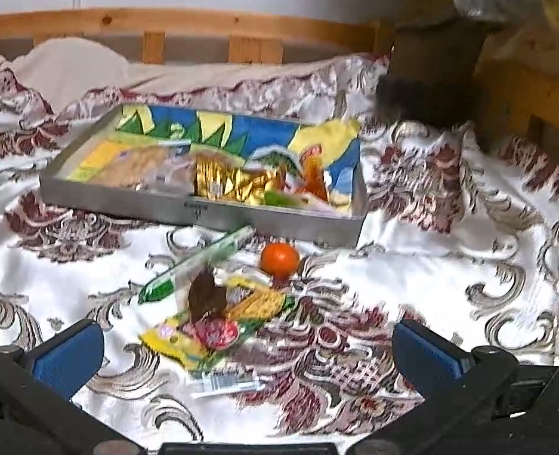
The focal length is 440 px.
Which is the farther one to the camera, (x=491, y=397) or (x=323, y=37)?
(x=323, y=37)

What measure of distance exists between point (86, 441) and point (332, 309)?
295mm

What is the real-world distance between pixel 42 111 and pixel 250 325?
644 millimetres

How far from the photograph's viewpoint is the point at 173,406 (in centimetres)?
24.2

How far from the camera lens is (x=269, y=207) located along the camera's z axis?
435 mm

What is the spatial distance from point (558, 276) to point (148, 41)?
894mm

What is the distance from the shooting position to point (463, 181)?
43.3 cm

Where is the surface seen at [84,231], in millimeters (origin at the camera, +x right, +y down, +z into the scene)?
(-203, 5, 435)

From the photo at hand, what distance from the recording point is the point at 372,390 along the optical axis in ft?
0.86

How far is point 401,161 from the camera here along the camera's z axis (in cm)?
58.9

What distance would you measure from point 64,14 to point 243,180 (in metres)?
0.70

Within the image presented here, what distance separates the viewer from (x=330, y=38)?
3.077 ft

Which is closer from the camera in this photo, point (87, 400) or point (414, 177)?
point (87, 400)

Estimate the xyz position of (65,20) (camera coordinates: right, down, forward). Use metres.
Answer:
(-0.471, -0.462, 0.830)

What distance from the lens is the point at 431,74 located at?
587mm

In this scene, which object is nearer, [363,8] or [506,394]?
[506,394]

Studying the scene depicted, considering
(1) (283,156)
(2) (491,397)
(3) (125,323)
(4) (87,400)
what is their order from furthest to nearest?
(1) (283,156), (3) (125,323), (4) (87,400), (2) (491,397)

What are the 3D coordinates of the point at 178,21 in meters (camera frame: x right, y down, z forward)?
(-0.215, -0.446, 0.876)

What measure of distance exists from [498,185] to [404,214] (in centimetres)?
11.4

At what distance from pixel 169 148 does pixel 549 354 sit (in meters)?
0.46

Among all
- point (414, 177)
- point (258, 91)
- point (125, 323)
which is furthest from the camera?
point (258, 91)

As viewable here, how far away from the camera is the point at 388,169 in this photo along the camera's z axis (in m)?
0.58

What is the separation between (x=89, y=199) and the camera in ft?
1.47
